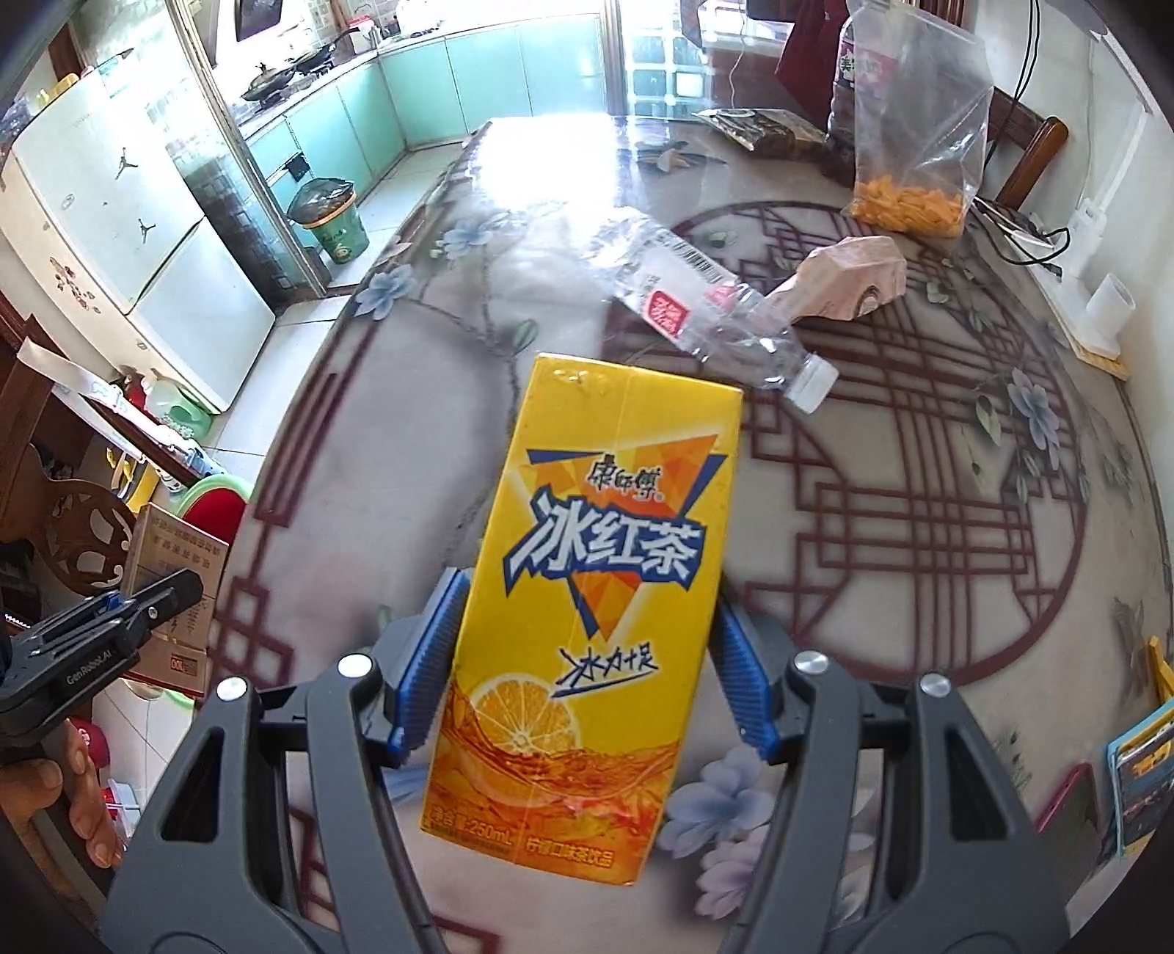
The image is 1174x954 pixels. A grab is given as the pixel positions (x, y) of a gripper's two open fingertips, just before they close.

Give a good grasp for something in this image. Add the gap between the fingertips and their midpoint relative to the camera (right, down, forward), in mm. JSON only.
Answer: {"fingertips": [[782, 264], [824, 329]], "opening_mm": 58, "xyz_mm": [130, -99, 236]}

